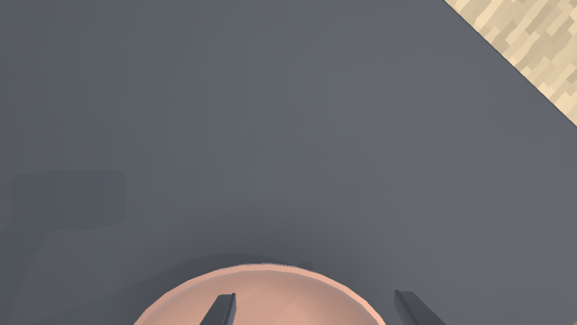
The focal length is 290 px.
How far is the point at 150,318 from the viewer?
14.6 cm

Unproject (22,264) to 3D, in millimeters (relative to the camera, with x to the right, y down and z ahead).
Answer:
(-159, 61, 171)

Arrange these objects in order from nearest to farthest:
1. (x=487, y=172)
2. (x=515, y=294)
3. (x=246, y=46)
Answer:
1. (x=246, y=46)
2. (x=487, y=172)
3. (x=515, y=294)

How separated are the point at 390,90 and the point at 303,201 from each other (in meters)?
0.080

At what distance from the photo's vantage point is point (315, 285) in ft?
0.541

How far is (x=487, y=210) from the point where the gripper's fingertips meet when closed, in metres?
0.131

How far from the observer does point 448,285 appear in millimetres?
187

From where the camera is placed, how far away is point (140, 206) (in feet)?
0.543

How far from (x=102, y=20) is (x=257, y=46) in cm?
7.8

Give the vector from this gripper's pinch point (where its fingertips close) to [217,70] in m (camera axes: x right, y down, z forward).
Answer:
(-0.048, -0.103, 0.038)

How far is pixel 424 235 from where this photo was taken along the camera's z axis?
17.8 cm

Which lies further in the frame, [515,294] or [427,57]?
[515,294]

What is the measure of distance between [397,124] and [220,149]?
0.331ft

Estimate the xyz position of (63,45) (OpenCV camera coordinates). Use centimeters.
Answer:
(-11.4, -5.9, 14.5)

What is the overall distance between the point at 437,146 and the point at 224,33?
0.134 meters

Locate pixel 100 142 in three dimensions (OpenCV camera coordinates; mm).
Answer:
(-103, -11, 156)

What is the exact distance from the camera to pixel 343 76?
6.08 inches

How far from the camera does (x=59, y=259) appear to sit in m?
0.171

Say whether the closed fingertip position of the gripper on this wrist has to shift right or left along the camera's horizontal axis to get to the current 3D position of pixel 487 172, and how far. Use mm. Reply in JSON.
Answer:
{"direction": "right", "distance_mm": 108}

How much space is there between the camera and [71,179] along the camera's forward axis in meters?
0.160

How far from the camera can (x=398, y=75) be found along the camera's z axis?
155 millimetres

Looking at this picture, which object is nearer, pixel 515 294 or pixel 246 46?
pixel 246 46

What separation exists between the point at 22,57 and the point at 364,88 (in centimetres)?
17.8

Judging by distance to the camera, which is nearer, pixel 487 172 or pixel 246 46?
pixel 246 46

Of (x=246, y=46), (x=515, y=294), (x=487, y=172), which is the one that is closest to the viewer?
(x=246, y=46)

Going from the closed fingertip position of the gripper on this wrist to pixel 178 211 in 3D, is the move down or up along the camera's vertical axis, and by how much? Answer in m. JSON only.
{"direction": "up", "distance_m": 0.025}

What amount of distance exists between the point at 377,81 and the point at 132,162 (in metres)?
0.142
